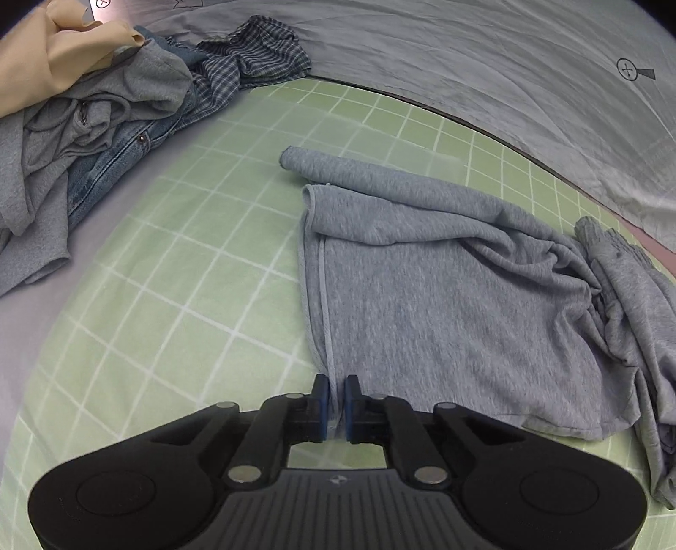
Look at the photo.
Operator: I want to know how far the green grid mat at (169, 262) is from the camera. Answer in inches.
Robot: 7.6
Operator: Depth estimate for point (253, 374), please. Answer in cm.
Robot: 17.1
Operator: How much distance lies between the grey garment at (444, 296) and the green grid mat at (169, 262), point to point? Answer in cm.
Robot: 18.2
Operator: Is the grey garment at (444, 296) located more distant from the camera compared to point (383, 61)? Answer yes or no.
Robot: No
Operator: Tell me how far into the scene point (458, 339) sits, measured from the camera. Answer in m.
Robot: 0.178
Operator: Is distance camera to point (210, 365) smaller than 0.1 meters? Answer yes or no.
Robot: No
